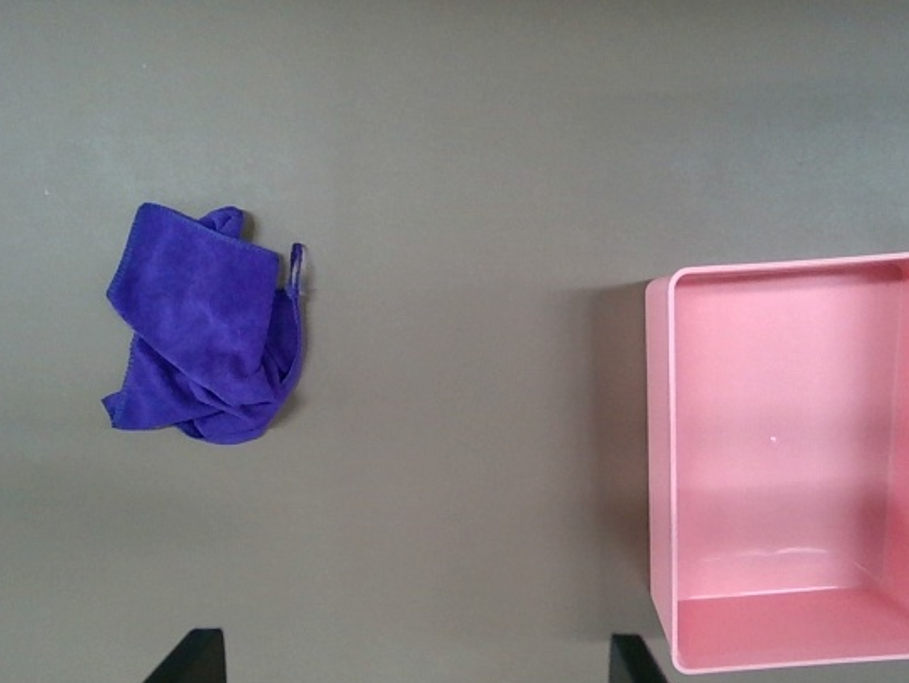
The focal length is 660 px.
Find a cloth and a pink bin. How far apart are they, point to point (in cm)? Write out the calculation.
Cloth: pixel (213, 371), depth ~ 54.9 cm
Pink bin: pixel (821, 389), depth ~ 57.9 cm
Offset across the image ~ 53.0 cm
Depth offset = 57.9 - 54.9 = 3.0 cm
Total distance = sqrt(offset across the image**2 + depth offset**2) = sqrt(53.0**2 + 3.0**2) = 53.1 cm
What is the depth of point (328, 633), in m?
0.63
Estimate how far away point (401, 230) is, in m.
0.55
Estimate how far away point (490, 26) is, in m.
0.52
